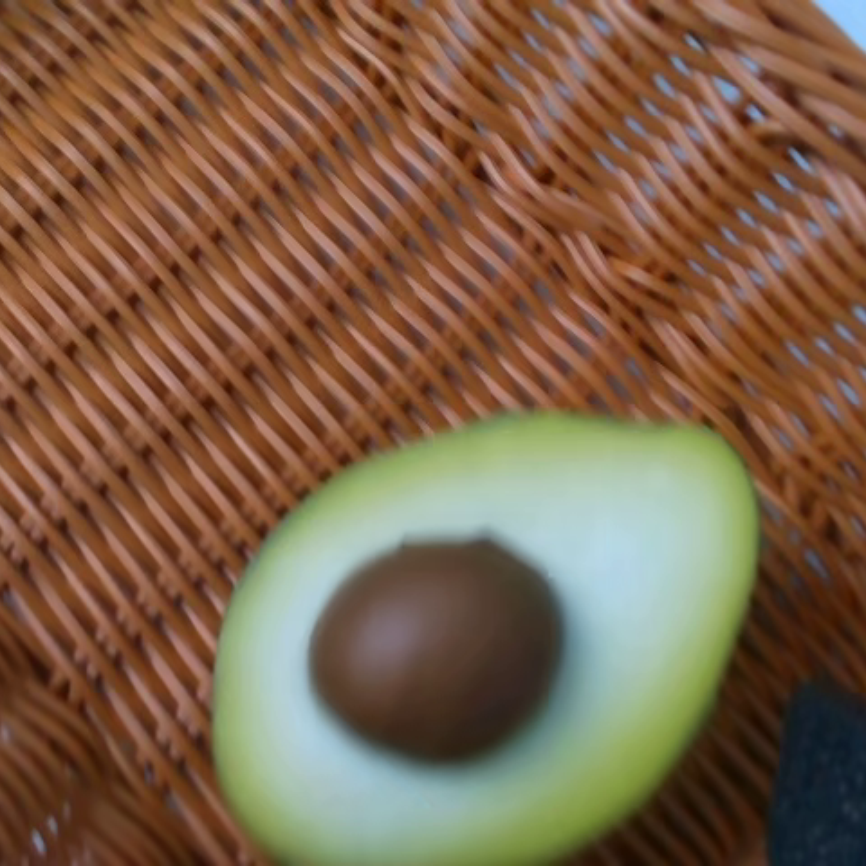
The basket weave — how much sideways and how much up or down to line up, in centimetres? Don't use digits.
Left five centimetres, then up two centimetres
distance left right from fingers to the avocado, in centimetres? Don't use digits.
Right two centimetres
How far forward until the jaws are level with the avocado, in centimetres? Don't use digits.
Three centimetres
